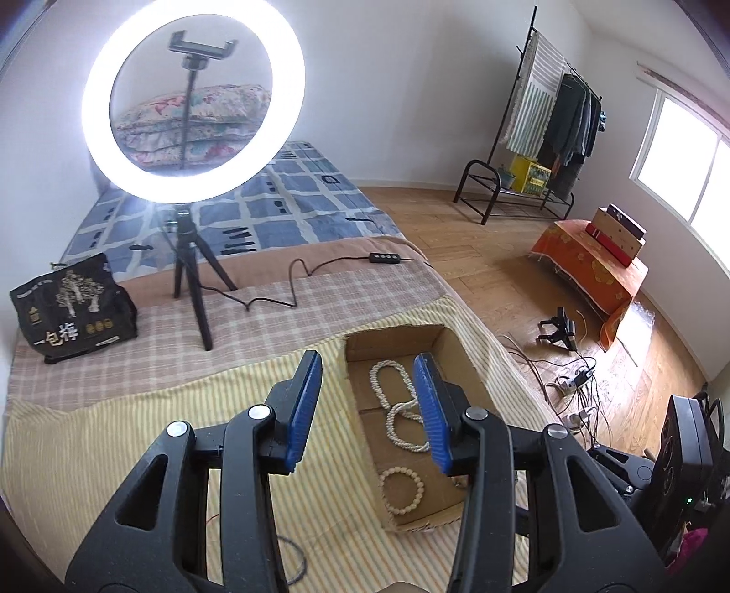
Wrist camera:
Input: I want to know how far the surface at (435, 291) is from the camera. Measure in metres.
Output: Approximately 0.568 metres
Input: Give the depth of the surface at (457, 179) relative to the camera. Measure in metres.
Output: Approximately 2.096 metres
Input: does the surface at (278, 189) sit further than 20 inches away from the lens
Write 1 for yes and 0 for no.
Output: 1
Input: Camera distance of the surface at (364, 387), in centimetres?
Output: Approximately 36.9 centimetres
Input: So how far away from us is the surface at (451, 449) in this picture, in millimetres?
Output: Approximately 66 millimetres
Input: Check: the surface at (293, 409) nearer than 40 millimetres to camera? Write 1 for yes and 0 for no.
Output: 0
